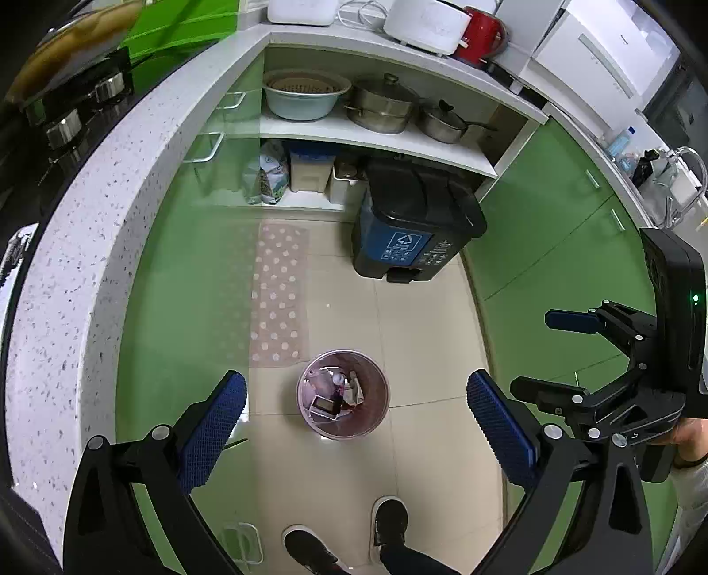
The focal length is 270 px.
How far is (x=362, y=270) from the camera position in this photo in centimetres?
103.6

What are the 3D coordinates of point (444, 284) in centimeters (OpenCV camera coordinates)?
(38.2, -6.7, 114.3)

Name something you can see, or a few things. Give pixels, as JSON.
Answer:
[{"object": "speckled bench", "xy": [89, 274]}]

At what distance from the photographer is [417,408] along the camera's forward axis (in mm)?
883

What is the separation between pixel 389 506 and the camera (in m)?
0.687

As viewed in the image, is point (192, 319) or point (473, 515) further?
point (473, 515)

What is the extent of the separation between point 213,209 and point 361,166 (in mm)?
762

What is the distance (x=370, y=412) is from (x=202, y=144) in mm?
666

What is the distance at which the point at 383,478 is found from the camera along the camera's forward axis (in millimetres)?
752

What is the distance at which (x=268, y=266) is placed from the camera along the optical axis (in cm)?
98.0

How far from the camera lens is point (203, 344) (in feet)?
1.087

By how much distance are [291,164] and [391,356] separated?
0.800 meters

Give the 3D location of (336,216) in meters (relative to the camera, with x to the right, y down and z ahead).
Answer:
(-0.085, -0.356, 1.117)

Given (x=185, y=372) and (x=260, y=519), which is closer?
(x=185, y=372)

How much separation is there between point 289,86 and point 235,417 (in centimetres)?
103.0

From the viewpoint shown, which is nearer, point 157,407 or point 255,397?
point 157,407

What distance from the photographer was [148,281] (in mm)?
169

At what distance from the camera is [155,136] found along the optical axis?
0.149 m
